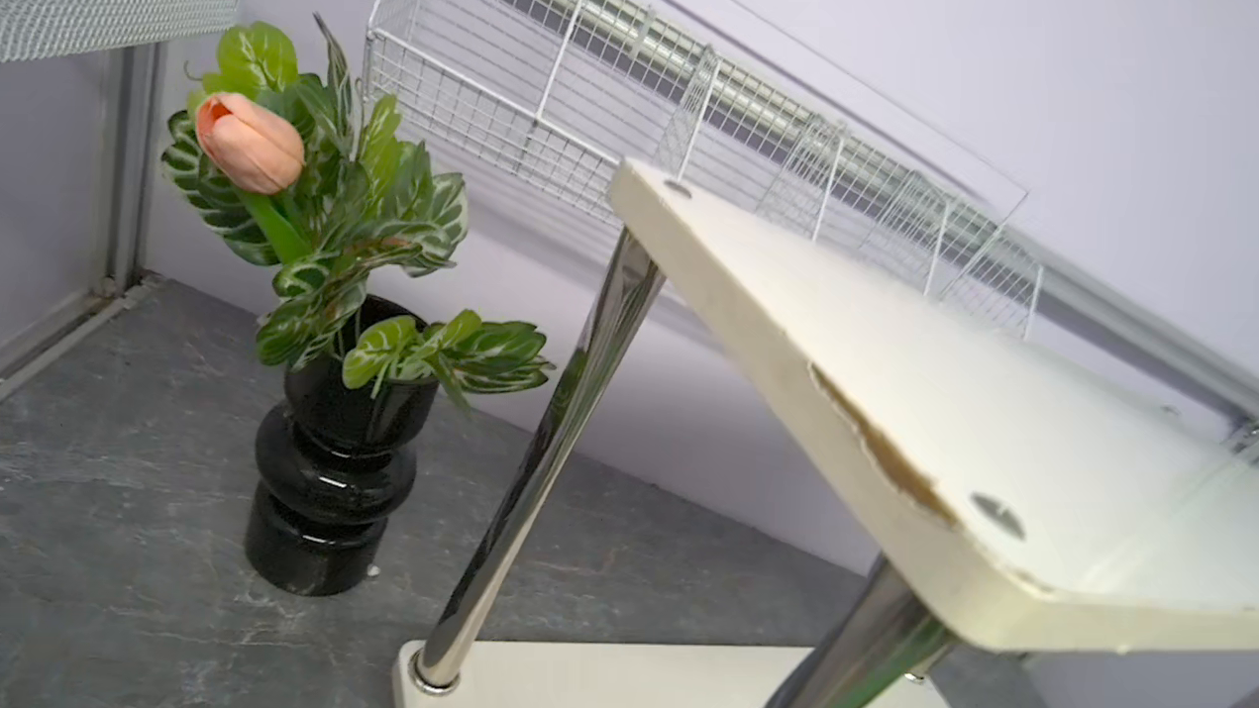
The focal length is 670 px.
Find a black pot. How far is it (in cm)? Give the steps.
Location: (331, 440)
Edge pixels: (257, 460), (406, 497)
Apparent size = sqrt((406 - 257)^2 + (497 - 460)^2) = 154 px
Actual size: about 9.3 cm
Depth = focal length * actual size / apparent size = 670 * 9.3 / 154 = 40.5 cm
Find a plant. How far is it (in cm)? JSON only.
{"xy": [358, 208], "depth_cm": 30.8}
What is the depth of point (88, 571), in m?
0.417
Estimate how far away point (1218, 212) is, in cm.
62.9
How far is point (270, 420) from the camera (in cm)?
44.0
